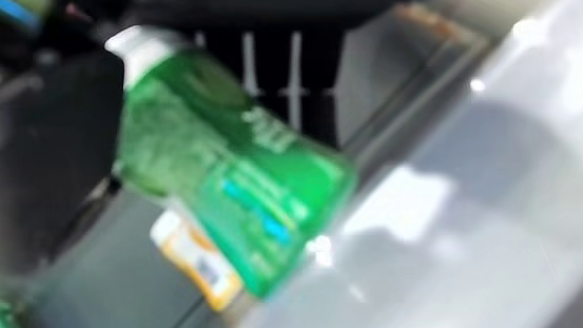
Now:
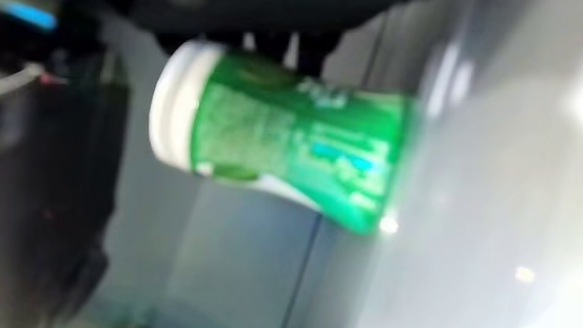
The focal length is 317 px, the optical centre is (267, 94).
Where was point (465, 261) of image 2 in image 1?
out of view
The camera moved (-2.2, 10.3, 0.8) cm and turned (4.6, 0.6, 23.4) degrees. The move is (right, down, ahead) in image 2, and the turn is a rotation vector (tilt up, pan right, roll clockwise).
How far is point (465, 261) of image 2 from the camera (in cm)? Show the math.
Match in image 1: out of view, so can't triangulate
Estimated depth ≈ 6.6 cm
